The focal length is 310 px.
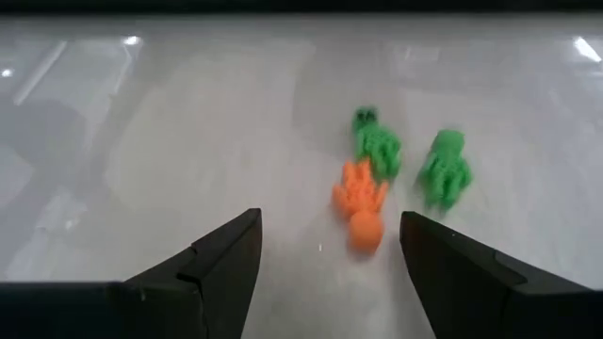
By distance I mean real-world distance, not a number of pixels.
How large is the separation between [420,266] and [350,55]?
0.421 ft

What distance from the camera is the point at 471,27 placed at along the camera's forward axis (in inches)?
7.20

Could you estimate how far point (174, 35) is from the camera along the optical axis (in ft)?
0.629

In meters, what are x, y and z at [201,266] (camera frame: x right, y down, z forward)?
(-0.022, 0.020, 0.065)

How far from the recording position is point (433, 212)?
0.398 ft

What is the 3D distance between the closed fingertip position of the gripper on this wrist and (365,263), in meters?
0.020

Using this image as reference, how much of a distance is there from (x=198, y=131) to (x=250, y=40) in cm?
7.3

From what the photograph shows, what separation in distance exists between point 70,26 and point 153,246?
178 millimetres

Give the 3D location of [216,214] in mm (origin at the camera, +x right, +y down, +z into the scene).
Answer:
(-37, 18, 126)

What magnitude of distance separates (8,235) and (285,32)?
0.171 m

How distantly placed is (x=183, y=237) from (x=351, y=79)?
0.115 meters

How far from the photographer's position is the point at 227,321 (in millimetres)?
74

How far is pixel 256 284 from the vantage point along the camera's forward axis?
0.111 m

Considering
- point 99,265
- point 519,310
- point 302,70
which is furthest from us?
point 302,70

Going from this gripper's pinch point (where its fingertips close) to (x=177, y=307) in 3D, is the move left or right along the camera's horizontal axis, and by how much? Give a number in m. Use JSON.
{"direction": "left", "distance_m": 0.032}

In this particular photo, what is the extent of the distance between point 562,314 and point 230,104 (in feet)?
0.489

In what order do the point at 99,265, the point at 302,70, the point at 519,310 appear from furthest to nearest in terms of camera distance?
1. the point at 302,70
2. the point at 99,265
3. the point at 519,310

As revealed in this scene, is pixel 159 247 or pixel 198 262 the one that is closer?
pixel 198 262

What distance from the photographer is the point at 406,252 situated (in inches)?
3.91

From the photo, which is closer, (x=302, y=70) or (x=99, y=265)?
(x=99, y=265)

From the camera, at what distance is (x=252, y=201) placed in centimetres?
12.9

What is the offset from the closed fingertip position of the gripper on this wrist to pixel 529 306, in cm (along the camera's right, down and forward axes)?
(2.9, 0.5, -5.7)

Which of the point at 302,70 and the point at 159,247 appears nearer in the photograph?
the point at 159,247

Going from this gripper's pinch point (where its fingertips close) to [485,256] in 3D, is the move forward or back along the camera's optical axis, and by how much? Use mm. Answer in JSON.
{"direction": "back", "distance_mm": 40}

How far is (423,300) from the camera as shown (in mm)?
89

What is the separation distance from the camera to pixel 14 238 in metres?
0.123

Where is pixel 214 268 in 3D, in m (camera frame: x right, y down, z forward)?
(-0.020, 0.021, 0.065)
